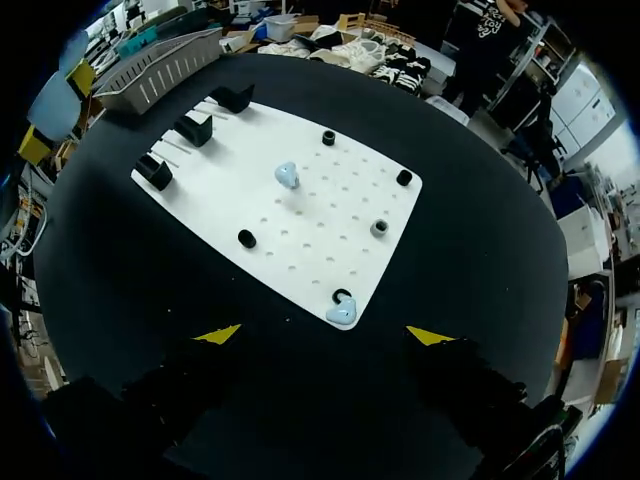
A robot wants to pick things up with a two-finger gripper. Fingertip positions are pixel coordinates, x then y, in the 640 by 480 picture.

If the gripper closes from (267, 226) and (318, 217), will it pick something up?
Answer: No

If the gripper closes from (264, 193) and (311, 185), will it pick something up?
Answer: Yes

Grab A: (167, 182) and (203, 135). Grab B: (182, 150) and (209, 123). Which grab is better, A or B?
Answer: B

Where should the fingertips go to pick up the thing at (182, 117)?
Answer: [[187, 152], [215, 124]]

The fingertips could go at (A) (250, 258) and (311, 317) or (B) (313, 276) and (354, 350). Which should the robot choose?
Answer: B

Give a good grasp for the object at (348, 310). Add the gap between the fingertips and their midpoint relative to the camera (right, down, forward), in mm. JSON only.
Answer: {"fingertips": [[292, 312], [378, 310]], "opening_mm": 59, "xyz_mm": [8, 42, 139]}

